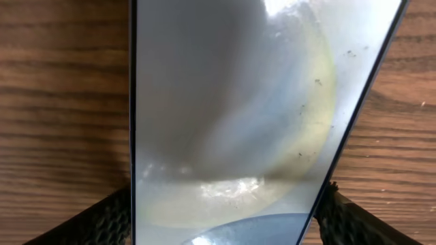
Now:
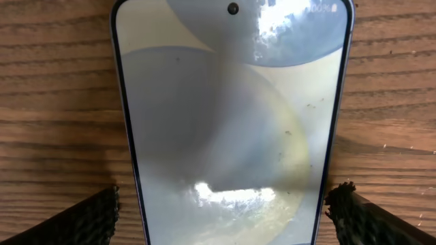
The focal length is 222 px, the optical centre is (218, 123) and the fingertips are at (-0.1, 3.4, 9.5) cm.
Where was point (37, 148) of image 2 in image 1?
[28, 94]
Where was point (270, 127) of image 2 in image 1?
[300, 72]
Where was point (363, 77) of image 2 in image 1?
[412, 18]
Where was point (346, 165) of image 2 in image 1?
[377, 125]
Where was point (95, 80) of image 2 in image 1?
[93, 12]
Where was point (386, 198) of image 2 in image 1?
[415, 164]
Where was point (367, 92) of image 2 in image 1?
[413, 37]
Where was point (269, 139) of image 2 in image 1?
[295, 88]
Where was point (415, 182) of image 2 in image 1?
out of view
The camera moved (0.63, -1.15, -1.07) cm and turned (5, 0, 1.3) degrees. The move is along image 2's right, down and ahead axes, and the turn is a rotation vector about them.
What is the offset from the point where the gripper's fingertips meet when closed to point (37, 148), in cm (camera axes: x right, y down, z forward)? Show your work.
Match in image 1: (28, 94)
Lens distortion: small
With the camera's turn undone = (28, 94) rotated by (-5, 0, -1.3) degrees = (29, 118)
Shift in y = 118 - 148 = -30 px
Pixels from centre = 118 - 123 = -5 px
Depth = (focal length * move down - pixels from centre * move ahead) / shift = (222 * (-1.15) - (-5) * (-1.07)) / (-30) = (-255.3 - 5.35) / (-30) = -260.65 / (-30) = 8.7 cm
Right of the camera = (x - centre x) * depth / focal length = (37 - 218) * 8.7 / 222 = -7.1 cm
Down from the camera = (y - centre y) * depth / focal length = (148 - 123) * 8.7 / 222 = 1.0 cm
From the fingertips = (right, down, depth) - fingertips = (-7.1, 1.0, 8.7) - (-0.1, 3.4, 9.5) = (-7.0, -2.4, -0.8) cm
Between the fingers? no
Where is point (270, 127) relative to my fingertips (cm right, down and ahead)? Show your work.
Match in image 1: (300, 72)
Lens distortion: small
With the camera's turn undone = (300, 72) rotated by (-5, 0, -1.3) degrees = (298, 90)
Shift in y = 90 - 127 = -37 px
Pixels from centre = 90 - 123 = -33 px
Depth = (focal length * move down - pixels from centre * move ahead) / shift = (222 * (-1.15) - (-33) * (-1.07)) / (-37) = (-255.3 - 35.31) / (-37) = -290.61 / (-37) = 7.9 cm
Right of the camera = (x - centre x) * depth / focal length = (270 - 218) * 7.9 / 222 = 1.9 cm
Down from the camera = (y - centre y) * depth / focal length = (127 - 123) * 7.9 / 222 = 0.1 cm
From the fingertips = (right, down, depth) - fingertips = (1.9, 0.1, 7.9) - (-0.1, 3.4, 9.5) = (2.0, -3.3, -1.6) cm
Between the fingers? no
